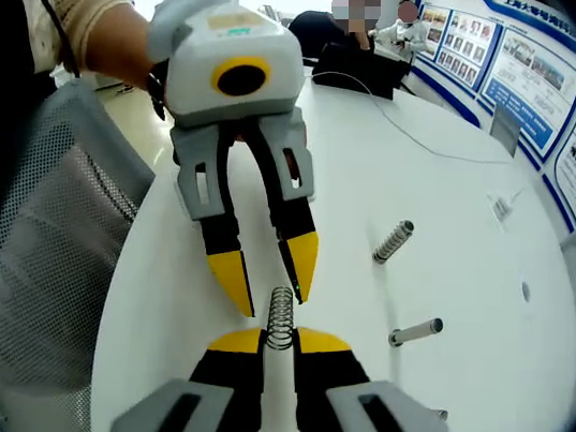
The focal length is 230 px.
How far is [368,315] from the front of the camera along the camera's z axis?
0.581ft

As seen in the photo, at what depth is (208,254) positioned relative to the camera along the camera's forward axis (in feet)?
0.415

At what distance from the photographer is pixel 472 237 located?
25.6 centimetres

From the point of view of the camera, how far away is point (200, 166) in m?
0.128

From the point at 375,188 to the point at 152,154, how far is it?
1650mm

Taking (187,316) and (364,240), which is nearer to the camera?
(187,316)

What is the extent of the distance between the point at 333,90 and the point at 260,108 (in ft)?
1.464

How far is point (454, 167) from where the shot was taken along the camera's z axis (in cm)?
36.4

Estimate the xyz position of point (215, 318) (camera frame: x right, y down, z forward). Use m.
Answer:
(-0.057, 0.081, 0.159)

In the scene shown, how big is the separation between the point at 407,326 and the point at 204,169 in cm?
21.5

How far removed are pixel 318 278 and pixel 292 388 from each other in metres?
0.098

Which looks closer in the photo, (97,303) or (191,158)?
(191,158)

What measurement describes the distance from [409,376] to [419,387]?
0.064ft

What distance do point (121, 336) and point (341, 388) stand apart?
18.1cm

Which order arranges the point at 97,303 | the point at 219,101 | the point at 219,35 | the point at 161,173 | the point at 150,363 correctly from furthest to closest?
1. the point at 161,173
2. the point at 97,303
3. the point at 150,363
4. the point at 219,101
5. the point at 219,35

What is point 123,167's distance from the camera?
0.206 meters

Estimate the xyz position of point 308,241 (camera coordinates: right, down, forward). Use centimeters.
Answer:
(1.3, 1.6, 14.1)

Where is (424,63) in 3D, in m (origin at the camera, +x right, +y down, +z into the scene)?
(2.224, -2.472, 2.537)

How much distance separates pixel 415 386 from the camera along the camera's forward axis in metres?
0.136

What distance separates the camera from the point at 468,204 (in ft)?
0.989

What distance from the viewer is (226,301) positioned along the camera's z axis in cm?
17.0

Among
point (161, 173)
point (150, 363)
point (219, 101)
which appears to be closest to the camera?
point (219, 101)

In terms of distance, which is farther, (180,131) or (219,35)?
(180,131)
